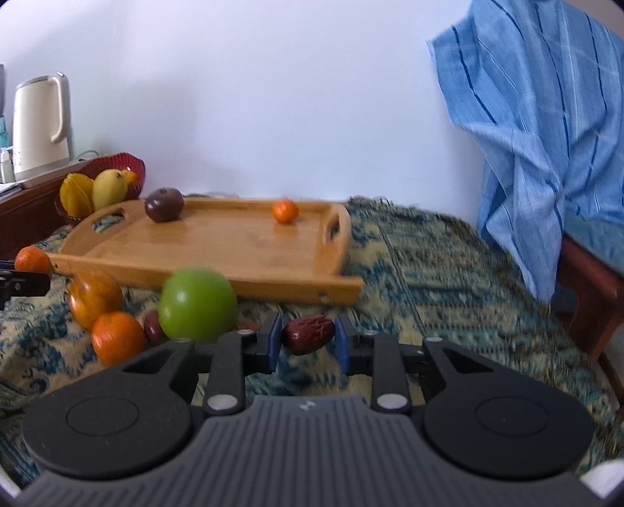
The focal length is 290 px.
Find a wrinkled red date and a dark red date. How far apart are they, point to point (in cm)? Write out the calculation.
Wrinkled red date: at (309, 334), depth ~ 12.8 cm
Dark red date: at (154, 327), depth ~ 18.8 cm
Offset across the image ~ 11.6 cm
Depth offset = 18.8 - 12.8 = 6.0 cm
Distance = sqrt(offset across the image**2 + depth offset**2) = sqrt(11.6**2 + 6.0**2) = 13.1 cm
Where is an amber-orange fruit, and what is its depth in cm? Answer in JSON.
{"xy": [94, 297], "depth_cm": 18.0}
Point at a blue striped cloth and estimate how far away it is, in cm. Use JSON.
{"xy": [538, 129], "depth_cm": 35.4}
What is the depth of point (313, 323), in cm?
13.4
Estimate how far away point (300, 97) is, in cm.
58.4
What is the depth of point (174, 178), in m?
0.685
